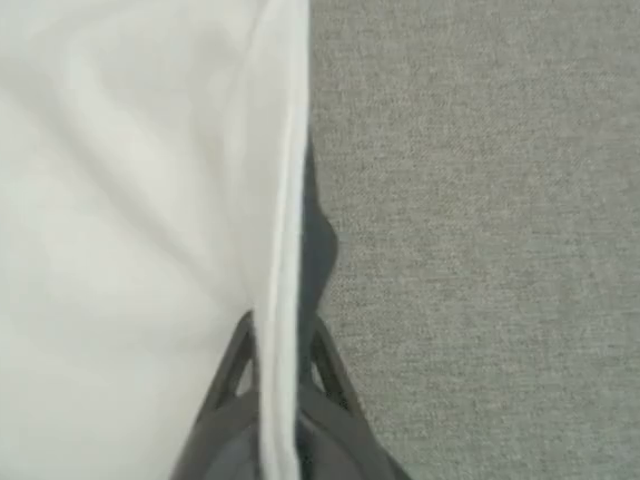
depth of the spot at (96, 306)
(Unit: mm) 144 mm
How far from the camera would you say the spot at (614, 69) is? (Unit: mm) 177 mm
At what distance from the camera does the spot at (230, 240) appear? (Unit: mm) 146 mm
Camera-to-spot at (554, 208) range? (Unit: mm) 156 mm
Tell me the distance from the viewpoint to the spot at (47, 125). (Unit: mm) 157 mm
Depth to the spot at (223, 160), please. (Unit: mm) 154 mm
